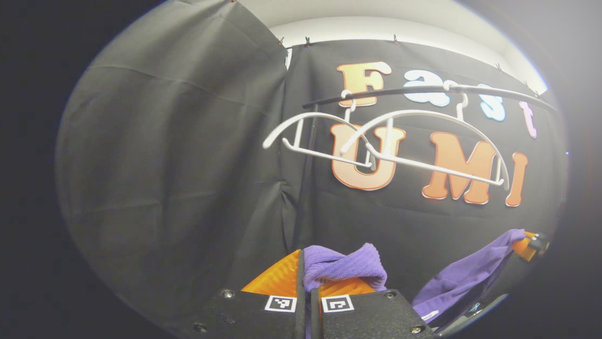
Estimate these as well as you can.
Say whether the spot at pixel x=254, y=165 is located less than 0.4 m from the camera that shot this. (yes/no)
no
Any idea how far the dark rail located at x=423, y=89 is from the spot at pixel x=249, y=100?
0.671 m
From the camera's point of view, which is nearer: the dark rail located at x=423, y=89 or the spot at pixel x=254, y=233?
the dark rail located at x=423, y=89
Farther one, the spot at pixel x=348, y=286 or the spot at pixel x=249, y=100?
the spot at pixel x=249, y=100
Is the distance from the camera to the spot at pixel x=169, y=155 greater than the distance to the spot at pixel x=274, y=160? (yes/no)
no
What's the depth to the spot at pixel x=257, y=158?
0.776 m
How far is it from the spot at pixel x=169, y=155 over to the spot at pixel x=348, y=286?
0.517 m
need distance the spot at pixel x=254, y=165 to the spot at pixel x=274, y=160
0.164 m
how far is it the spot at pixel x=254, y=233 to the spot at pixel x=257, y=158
0.402 m
